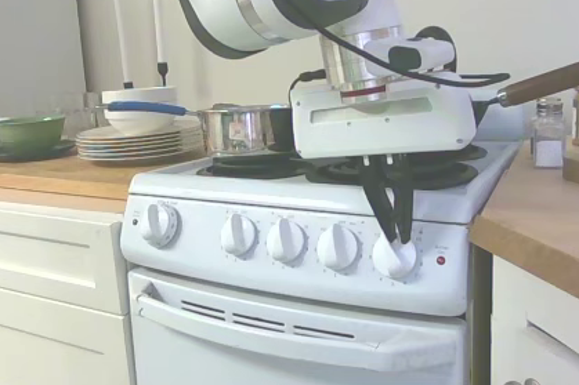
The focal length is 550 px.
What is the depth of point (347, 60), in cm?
53.0
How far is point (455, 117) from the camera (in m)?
0.503
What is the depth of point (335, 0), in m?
0.464
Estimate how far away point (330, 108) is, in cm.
58.7
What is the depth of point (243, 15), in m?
0.487
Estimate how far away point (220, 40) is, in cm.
53.5
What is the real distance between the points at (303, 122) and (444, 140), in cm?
16.2
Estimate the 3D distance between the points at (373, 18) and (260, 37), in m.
0.111
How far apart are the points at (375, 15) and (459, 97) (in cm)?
11.1
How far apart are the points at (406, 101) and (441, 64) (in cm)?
5.1
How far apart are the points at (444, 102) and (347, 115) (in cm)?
11.0
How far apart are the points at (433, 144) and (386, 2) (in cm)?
14.5
